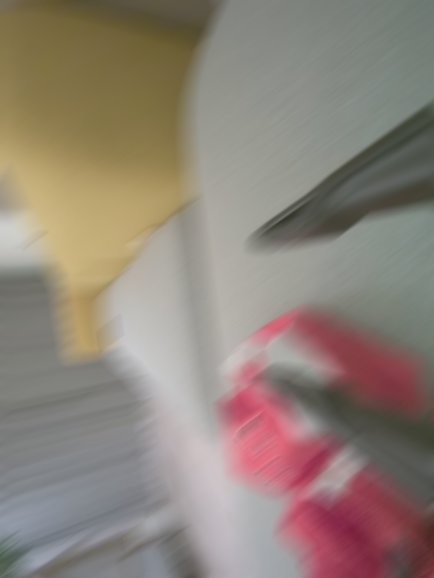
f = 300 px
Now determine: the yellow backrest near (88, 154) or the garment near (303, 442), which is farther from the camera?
yellow backrest

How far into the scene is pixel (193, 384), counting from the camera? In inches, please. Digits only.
27.1

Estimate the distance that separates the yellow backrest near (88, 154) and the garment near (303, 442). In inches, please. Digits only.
23.3

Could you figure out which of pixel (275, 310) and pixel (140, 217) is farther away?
pixel (140, 217)

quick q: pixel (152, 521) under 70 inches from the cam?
No.

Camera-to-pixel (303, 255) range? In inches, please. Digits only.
10.1

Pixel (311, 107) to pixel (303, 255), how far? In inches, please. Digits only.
4.5

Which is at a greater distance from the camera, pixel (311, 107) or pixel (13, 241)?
pixel (13, 241)

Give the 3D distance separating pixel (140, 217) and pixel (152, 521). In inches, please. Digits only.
133.9

